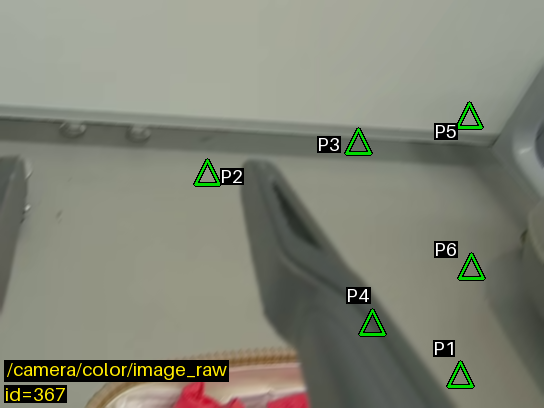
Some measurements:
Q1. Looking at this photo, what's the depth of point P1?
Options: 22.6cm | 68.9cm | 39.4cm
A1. 68.9cm

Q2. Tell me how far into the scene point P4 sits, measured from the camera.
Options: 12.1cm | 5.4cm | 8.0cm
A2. 8.0cm

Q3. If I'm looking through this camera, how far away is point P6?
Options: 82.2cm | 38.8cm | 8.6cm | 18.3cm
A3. 82.2cm

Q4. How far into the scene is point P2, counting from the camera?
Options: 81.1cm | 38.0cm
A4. 81.1cm

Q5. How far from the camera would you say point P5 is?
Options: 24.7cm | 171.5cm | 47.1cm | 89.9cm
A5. 89.9cm

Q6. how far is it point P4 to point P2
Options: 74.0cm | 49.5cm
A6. 74.0cm

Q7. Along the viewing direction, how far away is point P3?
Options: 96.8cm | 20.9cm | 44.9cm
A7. 96.8cm

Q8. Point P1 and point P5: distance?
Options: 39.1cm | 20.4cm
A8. 39.1cm

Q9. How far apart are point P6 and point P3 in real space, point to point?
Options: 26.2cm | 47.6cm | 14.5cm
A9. 26.2cm

